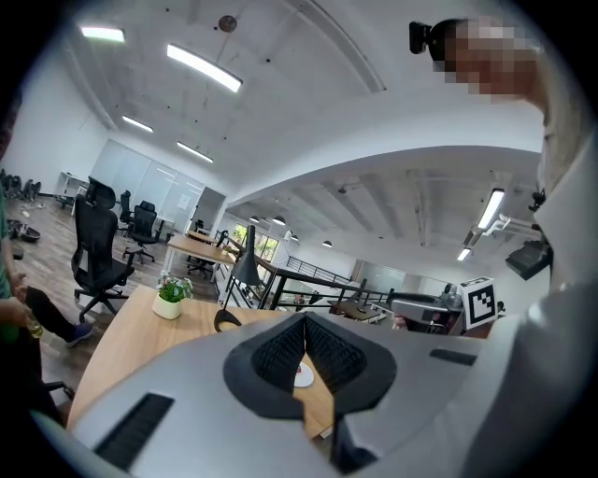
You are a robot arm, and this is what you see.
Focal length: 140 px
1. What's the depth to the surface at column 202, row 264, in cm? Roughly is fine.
Around 286 cm
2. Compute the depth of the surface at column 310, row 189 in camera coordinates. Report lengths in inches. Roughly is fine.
Around 176 in
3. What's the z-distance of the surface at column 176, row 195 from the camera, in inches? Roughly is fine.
Around 146 in
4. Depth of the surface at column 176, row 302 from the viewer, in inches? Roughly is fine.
Around 18 in
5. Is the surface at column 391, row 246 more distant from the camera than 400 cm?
Yep
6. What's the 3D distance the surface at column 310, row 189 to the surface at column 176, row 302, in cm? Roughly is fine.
Around 455 cm
